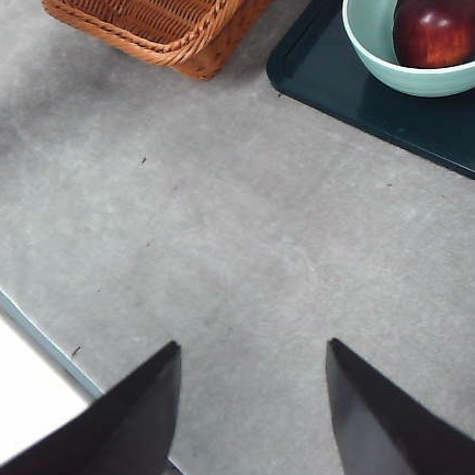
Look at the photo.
Question: gripper to the plum at (x=438, y=17) move?? left right up down fwd back
Measure in m.
Answer: Right by 0.113 metres / up by 0.088 metres / forward by 0.225 metres

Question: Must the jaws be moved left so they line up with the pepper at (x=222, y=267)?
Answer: This photo doesn't show any pepper.

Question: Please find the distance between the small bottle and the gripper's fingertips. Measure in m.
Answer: I can't find the small bottle in this picture.

